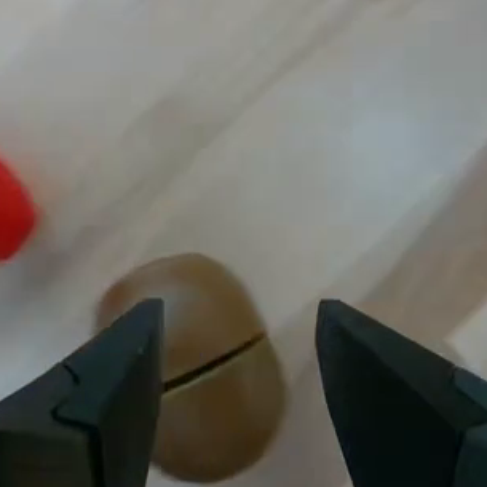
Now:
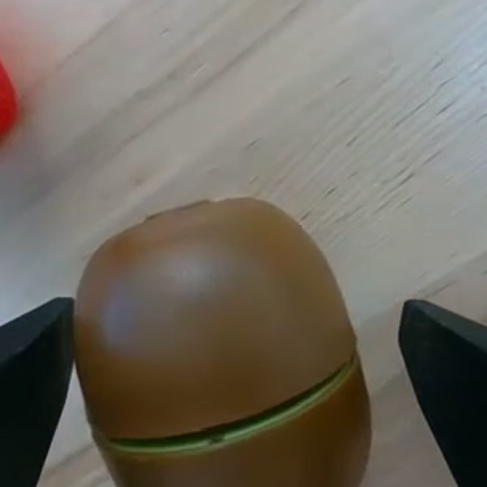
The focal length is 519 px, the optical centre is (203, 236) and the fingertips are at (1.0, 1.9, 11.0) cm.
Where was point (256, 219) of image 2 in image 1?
[196, 262]
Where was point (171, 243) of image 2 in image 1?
[149, 281]
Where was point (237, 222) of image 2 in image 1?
[185, 264]
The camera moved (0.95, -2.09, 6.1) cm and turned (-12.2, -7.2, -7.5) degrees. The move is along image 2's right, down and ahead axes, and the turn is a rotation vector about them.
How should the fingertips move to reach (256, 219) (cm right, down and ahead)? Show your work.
Same point in image 1: (196, 262)
Lens distortion: small
Corrected for the turn = (196, 262) rotated by (12.2, 7.2, 7.5) degrees = (266, 154)
Parallax in y = 154 - 219 = -65 px
Pixels from centre = 154 - 236 = -82 px
Depth = (focal length * move down - pixels from centre * move ahead) / parallax = (519 * (-2.09) - (-82) * 6.1) / (-65) = (-1084.71 - (-500.2)) / (-65) = -584.51 / (-65) = 9.0 cm
Right of the camera = (x - centre x) * depth / focal length = (256 - 203) * 9.0 / 519 = 0.9 cm
Down from the camera = (y - centre y) * depth / focal length = (219 - 236) * 9.0 / 519 = -0.3 cm
From the fingertips = (right, down, depth) - fingertips = (0.9, -0.3, 9.0) - (1.0, 1.9, 11.0) = (-0.1, -2.2, -2.0) cm
Between the fingers? no
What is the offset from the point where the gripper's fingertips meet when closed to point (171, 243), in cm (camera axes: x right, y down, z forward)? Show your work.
Same point in image 1: (149, 281)
Lens distortion: small
Corrected for the turn = (149, 281) rotated by (12.2, 7.2, 7.5) degrees = (216, 167)
Parallax in y = 167 - 243 = -76 px
Pixels from centre = 167 - 236 = -69 px
Depth = (focal length * move down - pixels from centre * move ahead) / parallax = (519 * (-2.09) - (-69) * 6.1) / (-76) = (-1084.71 - (-420.9)) / (-76) = -663.81 / (-76) = 8.7 cm
Right of the camera = (x - centre x) * depth / focal length = (171 - 203) * 8.7 / 519 = -0.5 cm
Down from the camera = (y - centre y) * depth / focal length = (243 - 236) * 8.7 / 519 = 0.1 cm
From the fingertips = (right, down, depth) - fingertips = (-0.5, 0.1, 8.7) - (1.0, 1.9, 11.0) = (-1.5, -1.8, -2.3) cm
Between the fingers? no
